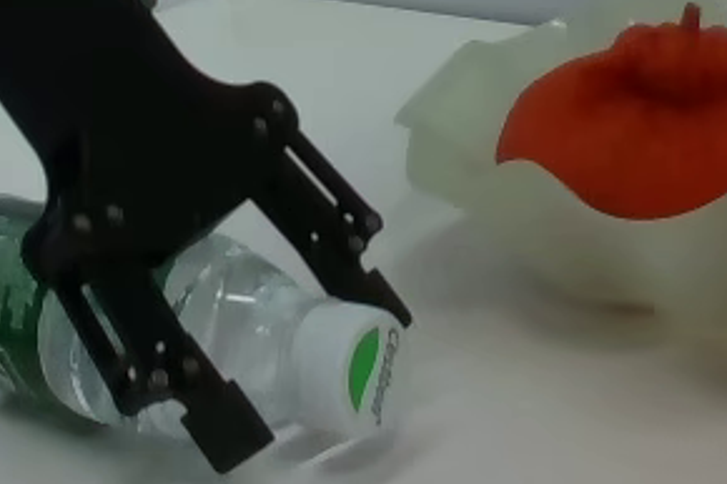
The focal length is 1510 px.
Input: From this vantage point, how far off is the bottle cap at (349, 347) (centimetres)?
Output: 37.6
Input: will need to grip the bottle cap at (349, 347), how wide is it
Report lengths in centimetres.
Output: 2.6
